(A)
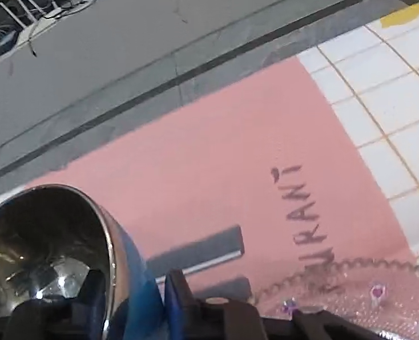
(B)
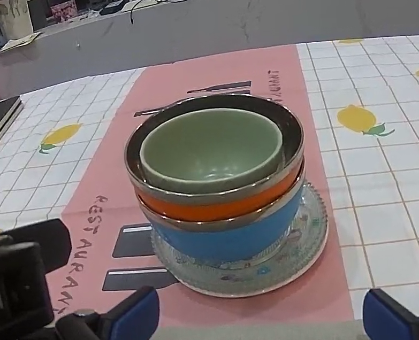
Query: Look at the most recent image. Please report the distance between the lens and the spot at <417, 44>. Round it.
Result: The photo places the spot at <417, 44> at a depth of 25 inches.
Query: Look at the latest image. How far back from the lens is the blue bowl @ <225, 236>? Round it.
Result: In camera coordinates, the blue bowl @ <225, 236> has a depth of 10 inches.
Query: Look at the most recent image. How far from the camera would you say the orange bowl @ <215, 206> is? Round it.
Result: In camera coordinates, the orange bowl @ <215, 206> has a depth of 9 inches.
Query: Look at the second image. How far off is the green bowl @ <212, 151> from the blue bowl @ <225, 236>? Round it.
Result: distance from the blue bowl @ <225, 236> to the green bowl @ <212, 151> is roughly 2 inches
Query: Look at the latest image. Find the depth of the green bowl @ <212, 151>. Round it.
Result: The distance between the lens and the green bowl @ <212, 151> is 11 inches.
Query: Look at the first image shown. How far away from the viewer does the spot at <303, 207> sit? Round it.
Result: From the lens, the spot at <303, 207> is about 9 inches away.
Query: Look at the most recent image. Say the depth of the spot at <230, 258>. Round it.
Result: From where the picture was taken, the spot at <230, 258> is about 11 inches away.
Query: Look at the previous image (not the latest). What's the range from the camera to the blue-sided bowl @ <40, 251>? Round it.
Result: The depth of the blue-sided bowl @ <40, 251> is 7 inches.
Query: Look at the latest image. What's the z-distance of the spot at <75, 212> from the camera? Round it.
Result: Along the camera's viewing axis, the spot at <75, 212> is 17 inches out.
